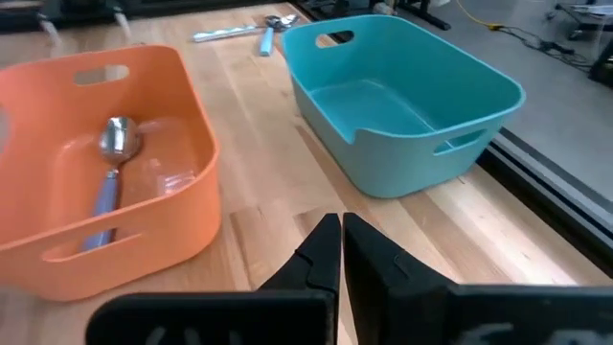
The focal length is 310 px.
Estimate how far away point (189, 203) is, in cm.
16.8
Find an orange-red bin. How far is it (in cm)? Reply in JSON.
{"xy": [57, 115], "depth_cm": 27.8}
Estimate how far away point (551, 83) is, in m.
2.15
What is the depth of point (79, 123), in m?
0.29
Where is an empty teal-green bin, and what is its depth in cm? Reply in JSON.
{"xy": [402, 95], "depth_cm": 36.1}
